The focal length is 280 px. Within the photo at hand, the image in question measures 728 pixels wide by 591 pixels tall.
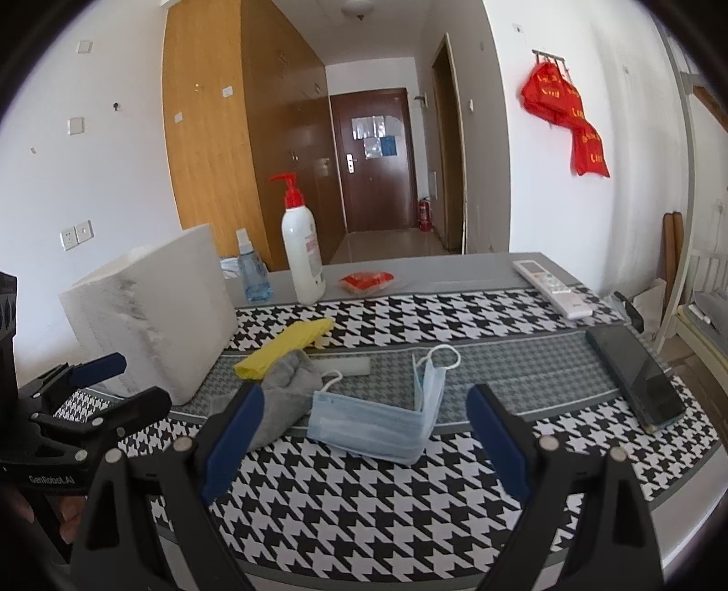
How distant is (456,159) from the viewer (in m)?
2.28

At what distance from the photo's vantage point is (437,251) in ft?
9.20

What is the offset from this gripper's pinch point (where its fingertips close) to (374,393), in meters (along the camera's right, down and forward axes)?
(0.008, 0.040, 0.118)

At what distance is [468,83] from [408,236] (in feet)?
7.29

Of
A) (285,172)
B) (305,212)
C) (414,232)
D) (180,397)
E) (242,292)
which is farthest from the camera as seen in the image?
(414,232)

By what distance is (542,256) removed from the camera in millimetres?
495

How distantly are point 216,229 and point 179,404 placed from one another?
1.44 m

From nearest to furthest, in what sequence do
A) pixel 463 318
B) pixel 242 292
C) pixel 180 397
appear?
pixel 180 397 → pixel 463 318 → pixel 242 292

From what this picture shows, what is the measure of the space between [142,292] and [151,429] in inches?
5.84

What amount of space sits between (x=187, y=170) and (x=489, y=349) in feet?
5.59

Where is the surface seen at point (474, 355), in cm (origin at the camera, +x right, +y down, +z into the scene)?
(11.4, 4.8, 27.3)

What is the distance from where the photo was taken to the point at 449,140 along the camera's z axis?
219.8 centimetres

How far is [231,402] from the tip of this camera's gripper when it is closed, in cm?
6.3

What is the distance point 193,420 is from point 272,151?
5.456 ft

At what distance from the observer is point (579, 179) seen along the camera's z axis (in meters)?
0.98

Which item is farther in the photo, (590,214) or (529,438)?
(590,214)

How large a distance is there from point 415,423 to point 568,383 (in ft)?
0.56

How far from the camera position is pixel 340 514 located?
14.8cm

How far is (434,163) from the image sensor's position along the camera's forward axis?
275.9cm

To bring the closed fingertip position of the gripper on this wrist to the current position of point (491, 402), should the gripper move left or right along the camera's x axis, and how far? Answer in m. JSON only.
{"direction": "right", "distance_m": 0.045}

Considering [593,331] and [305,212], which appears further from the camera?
[305,212]

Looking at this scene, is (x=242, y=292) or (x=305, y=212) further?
(x=242, y=292)

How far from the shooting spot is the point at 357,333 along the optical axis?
337 mm

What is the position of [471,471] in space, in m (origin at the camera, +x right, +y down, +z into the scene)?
(0.076, 0.115, 0.163)

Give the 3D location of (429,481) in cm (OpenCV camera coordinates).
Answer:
(4.5, 11.9, 16.3)

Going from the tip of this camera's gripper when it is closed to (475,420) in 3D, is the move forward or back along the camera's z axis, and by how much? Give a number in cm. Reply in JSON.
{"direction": "back", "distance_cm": 3.3}

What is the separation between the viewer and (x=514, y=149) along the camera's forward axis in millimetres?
984
